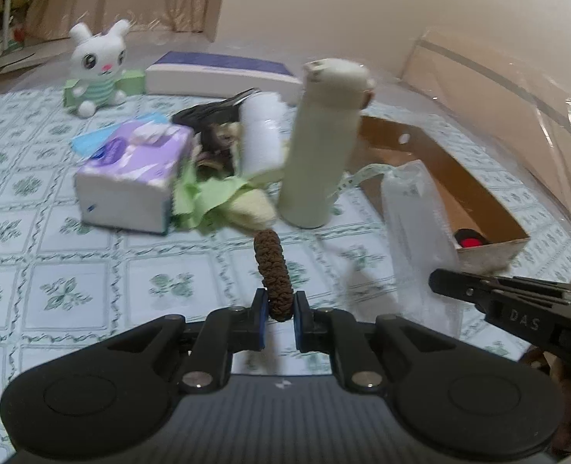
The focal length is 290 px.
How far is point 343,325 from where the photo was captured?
0.288 ft

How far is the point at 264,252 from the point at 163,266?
14.2cm

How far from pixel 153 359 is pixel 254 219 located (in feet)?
0.757

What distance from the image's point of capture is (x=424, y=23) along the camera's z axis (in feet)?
4.480

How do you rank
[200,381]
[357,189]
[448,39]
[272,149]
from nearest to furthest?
[200,381]
[272,149]
[357,189]
[448,39]

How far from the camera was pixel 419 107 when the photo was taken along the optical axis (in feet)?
3.516

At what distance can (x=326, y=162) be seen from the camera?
282 mm

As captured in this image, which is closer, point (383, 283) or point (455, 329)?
point (455, 329)

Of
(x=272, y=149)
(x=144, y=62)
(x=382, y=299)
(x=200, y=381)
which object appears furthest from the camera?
(x=144, y=62)

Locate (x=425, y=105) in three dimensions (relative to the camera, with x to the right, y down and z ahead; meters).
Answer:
(0.671, -0.604, 1.175)

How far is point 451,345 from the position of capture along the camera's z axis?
6.9 cm

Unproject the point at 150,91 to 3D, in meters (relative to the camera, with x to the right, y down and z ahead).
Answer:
(-0.301, -0.311, 0.538)

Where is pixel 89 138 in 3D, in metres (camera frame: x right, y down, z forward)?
(-0.310, -0.146, 0.364)

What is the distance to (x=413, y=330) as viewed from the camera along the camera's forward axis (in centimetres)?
8.5

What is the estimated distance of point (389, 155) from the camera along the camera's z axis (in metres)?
0.543

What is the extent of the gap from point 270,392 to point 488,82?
5.623 feet

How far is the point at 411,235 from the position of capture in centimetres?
19.8

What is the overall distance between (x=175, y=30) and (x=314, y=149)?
1982 mm

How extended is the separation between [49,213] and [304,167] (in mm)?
294

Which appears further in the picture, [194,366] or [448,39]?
[448,39]

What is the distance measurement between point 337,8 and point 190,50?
844mm

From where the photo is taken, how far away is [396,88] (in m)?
1.278

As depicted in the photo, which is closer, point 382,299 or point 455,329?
point 455,329
